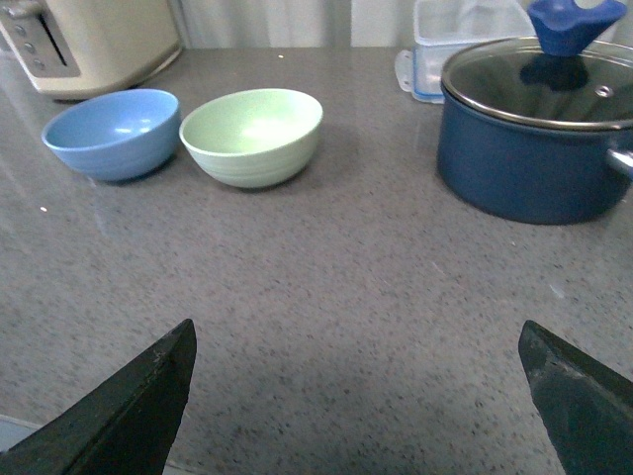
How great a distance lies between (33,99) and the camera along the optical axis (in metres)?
0.618

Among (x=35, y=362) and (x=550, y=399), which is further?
(x=35, y=362)

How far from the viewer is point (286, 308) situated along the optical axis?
26.4 centimetres

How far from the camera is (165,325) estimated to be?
263 millimetres

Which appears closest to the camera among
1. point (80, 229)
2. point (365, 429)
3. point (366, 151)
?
point (365, 429)

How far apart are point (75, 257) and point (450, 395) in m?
0.302

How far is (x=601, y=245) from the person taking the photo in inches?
10.99

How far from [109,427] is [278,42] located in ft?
2.409

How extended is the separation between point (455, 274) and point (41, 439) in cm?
25.3

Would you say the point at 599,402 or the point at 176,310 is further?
the point at 176,310

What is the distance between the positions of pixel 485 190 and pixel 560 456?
0.246 m

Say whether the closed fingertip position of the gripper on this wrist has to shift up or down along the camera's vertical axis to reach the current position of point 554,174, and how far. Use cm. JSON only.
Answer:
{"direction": "up", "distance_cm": 6.8}

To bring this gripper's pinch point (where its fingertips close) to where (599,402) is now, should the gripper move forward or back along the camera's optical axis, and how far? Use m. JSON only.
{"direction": "back", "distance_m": 0.026}

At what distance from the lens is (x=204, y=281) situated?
28.9 cm

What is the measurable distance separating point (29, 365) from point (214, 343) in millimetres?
120

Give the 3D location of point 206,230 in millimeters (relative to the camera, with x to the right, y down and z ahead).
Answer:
(-94, -10, 334)

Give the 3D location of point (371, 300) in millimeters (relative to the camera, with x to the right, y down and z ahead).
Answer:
(36, 39, 263)

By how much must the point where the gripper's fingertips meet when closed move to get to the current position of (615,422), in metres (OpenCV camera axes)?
(0.047, 0.010, -0.029)

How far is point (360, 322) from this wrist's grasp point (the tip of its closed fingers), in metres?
0.154

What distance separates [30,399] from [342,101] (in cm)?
43.4

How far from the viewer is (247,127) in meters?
0.413

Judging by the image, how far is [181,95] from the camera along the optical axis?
57.3 centimetres

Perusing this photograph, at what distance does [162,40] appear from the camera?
0.641 metres

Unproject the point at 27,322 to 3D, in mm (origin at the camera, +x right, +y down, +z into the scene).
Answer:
(-205, 57, 277)

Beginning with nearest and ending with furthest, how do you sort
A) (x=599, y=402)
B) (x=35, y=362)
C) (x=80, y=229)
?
(x=599, y=402) → (x=35, y=362) → (x=80, y=229)

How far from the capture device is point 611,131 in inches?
9.31
